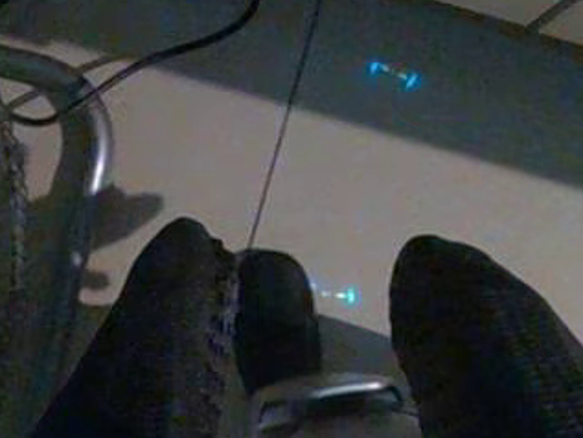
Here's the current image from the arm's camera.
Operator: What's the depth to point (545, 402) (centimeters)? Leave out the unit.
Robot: 6.6
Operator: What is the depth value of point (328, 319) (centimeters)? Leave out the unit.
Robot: 60.6
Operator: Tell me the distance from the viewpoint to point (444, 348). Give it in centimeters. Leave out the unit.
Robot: 7.9
